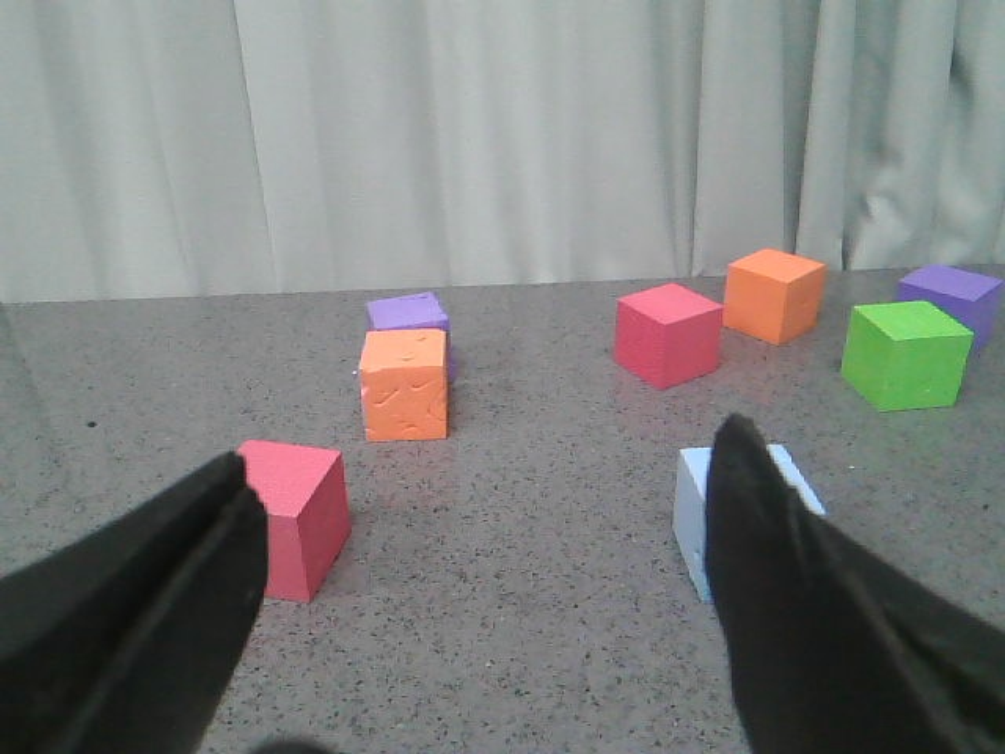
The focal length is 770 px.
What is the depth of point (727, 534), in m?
0.104
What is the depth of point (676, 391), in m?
0.621
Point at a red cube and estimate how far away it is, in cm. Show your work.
Position in the image: (668, 329)
Edge pixels: (615, 332), (720, 339)
Span in pixels = sqrt((720 - 615)^2 + (339 - 332)^2) = 105 px
Real span ≈ 8.5 cm
Depth = focal length * real span / span in pixels = 770 * 8.5 / 105 = 62.3 cm
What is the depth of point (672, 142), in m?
0.773
